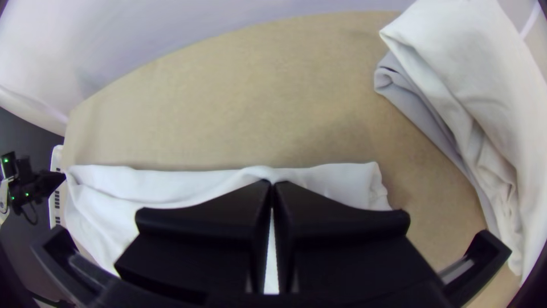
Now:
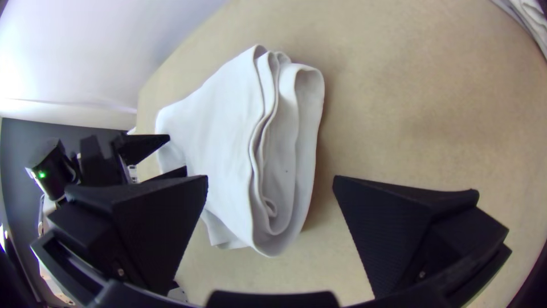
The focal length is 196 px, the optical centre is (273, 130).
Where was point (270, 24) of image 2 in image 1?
[167, 118]
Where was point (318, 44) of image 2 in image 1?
[198, 167]
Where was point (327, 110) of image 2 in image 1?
hidden
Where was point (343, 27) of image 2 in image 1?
[225, 157]
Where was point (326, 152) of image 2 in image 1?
hidden
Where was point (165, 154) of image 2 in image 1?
[76, 210]
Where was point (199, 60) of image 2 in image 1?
[112, 119]
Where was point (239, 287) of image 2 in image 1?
out of view
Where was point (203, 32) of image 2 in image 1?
[121, 87]
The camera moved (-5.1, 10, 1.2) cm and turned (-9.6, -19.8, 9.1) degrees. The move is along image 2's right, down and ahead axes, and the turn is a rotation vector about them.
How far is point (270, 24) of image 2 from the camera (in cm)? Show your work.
Match in image 1: (167, 118)
Lens distortion: too large to triangulate
Depth ≈ 23.0 cm
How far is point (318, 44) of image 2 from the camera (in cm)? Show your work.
Match in image 1: (198, 167)
Lens distortion: too large to triangulate
Depth ≈ 18.6 cm
